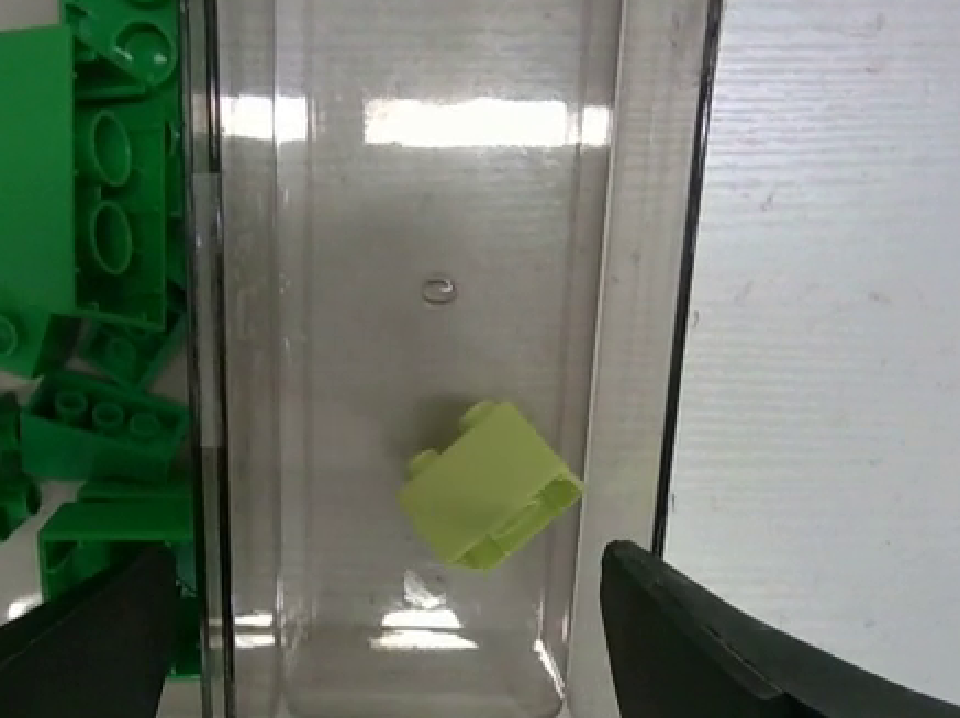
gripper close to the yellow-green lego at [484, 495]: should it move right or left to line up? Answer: right
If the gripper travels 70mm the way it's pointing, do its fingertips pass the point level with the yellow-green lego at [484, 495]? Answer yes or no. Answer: Yes.
